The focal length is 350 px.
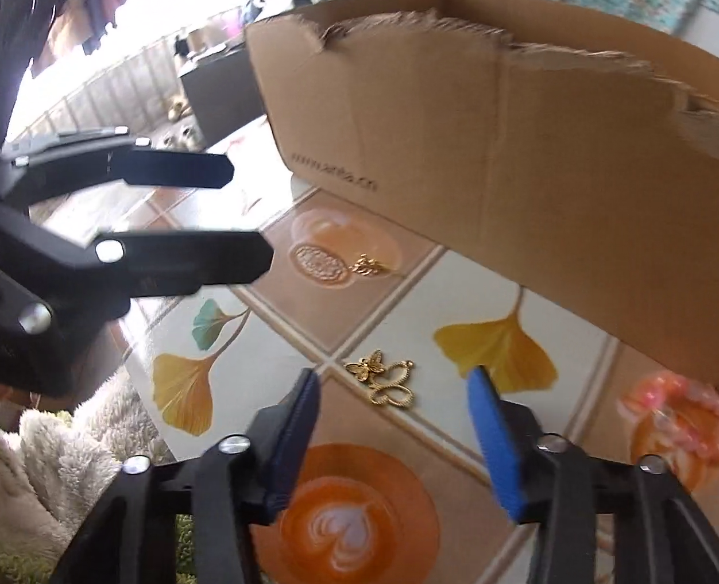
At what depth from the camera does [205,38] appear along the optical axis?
1.25m

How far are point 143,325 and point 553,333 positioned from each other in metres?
0.27

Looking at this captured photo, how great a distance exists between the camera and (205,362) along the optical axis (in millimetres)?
199

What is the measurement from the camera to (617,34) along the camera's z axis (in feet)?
0.56

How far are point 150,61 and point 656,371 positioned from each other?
8.737 feet

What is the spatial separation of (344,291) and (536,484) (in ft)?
0.54

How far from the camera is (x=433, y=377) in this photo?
0.17m

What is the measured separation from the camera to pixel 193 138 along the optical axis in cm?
144.7

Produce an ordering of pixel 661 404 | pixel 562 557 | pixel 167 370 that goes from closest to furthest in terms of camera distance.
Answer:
pixel 562 557, pixel 661 404, pixel 167 370

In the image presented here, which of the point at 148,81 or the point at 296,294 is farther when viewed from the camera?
the point at 148,81

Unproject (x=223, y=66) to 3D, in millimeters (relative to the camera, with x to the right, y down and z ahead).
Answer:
(-545, -853, 1090)

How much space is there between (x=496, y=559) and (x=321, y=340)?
0.471 ft

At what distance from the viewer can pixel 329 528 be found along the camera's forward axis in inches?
5.28

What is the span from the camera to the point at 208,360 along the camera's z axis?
199mm

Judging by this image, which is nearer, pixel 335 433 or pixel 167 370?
pixel 335 433

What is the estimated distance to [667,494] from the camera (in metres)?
0.05

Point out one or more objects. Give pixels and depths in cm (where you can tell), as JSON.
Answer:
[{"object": "fluffy green rug", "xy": [3, 562]}, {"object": "pink bead bracelet", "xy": [687, 424]}, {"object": "smaller gold charm", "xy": [368, 265], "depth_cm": 22.3}, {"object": "gold butterfly pendant", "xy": [385, 381], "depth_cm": 17.5}]

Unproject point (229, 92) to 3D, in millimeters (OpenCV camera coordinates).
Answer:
(-532, -779, 1178)
